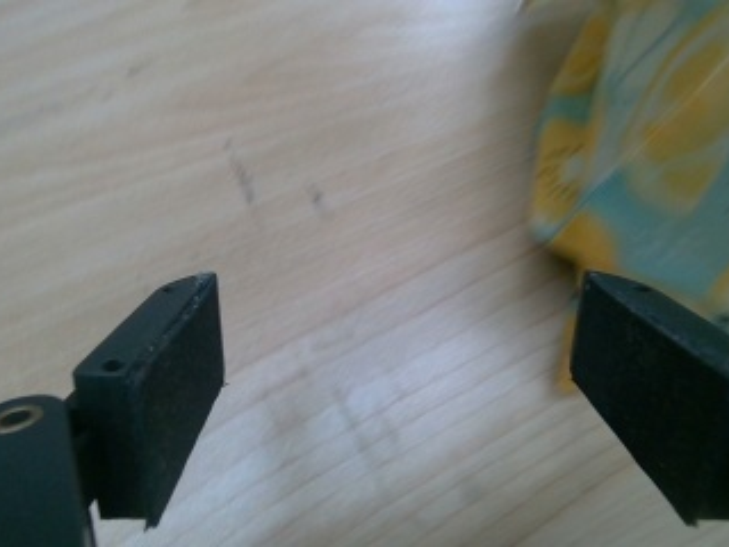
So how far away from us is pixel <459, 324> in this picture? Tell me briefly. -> Pixel <459, 324> sits 149 mm from the camera.
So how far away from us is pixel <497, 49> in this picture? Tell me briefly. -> Pixel <497, 49> sits 194 mm from the camera.
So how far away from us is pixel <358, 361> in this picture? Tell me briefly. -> Pixel <358, 361> sits 145 mm from the camera.
